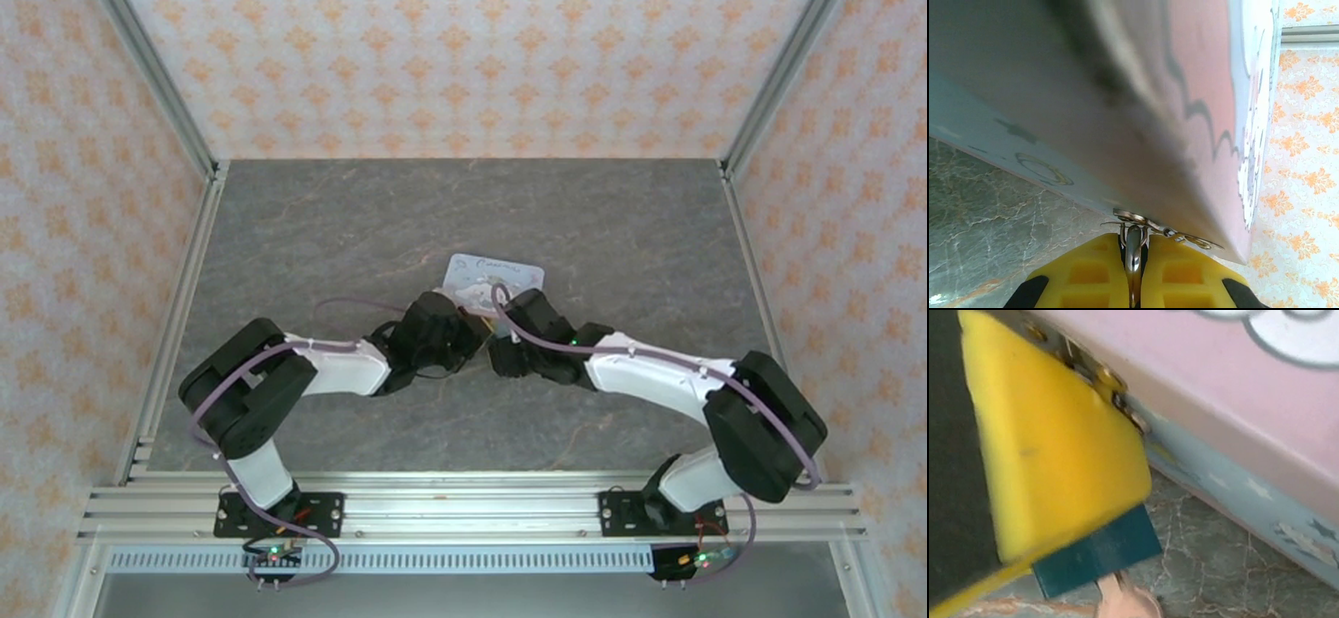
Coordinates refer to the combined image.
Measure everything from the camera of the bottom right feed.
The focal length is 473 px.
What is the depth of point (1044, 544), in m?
0.065
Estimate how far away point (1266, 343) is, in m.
0.063
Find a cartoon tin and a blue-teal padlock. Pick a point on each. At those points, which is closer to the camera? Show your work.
Cartoon tin: at (1338, 446), depth: about 5.9 cm
Blue-teal padlock: at (1097, 557), depth: about 8.7 cm
Depths: 5.9 < 8.7
Answer: cartoon tin
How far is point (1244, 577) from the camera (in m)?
0.146
